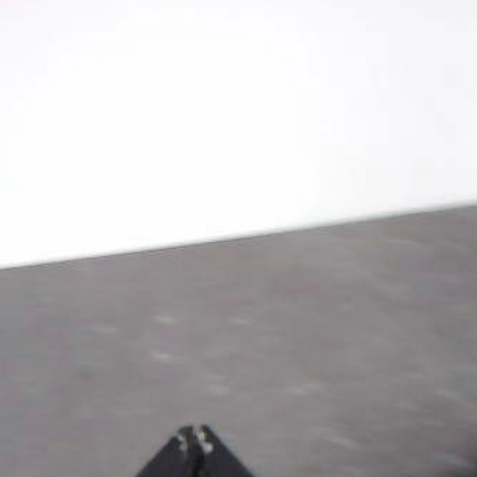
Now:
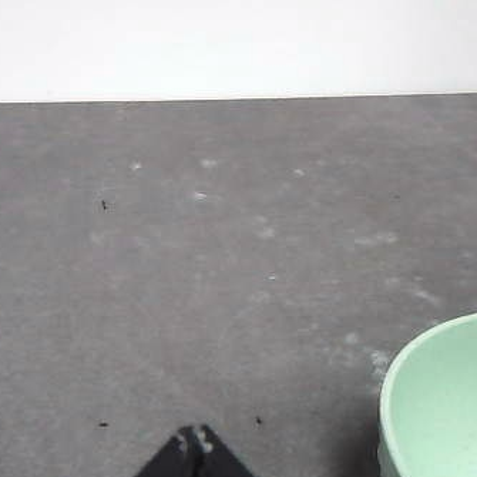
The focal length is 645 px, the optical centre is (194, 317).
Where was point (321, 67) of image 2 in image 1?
[250, 212]
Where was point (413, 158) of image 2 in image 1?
[330, 297]
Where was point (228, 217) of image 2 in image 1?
[182, 375]
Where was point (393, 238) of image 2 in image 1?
[316, 385]
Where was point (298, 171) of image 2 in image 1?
[237, 320]
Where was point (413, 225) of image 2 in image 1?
[330, 369]
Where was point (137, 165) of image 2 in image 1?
[104, 328]
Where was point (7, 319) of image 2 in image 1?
out of view
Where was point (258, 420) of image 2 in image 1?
out of view
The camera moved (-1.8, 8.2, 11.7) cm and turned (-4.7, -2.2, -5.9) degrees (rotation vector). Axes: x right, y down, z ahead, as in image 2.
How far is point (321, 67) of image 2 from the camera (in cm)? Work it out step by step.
In image 1: (250, 212)
Lens distortion: small
Without the rotation = (250, 212) rotated by (4.7, 2.2, 5.9) degrees = (290, 164)
Shift in y = 164 - 67 = 97 px
Pixels from centre = 164 - 317 = -153 px
Depth = (focal length * move down - pixels from centre * move ahead) / shift = (645 * 8.2 - (-153) * 11.7) / 97 = (5289 - (-1790.1)) / 97 = 7079.1 / 97 = 73.0 cm
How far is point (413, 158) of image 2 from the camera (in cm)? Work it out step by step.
In image 1: (330, 297)
Lens distortion: small
Without the rotation = (330, 297) rotated by (4.7, 2.2, 5.9) degrees = (361, 259)
Shift in y = 259 - 158 = 101 px
Pixels from centre = 259 - 317 = -58 px
Depth = (focal length * move down - pixels from centre * move ahead) / shift = (645 * 8.2 - (-58) * 11.7) / 101 = (5289 - (-678.6)) / 101 = 5967.6 / 101 = 59.1 cm
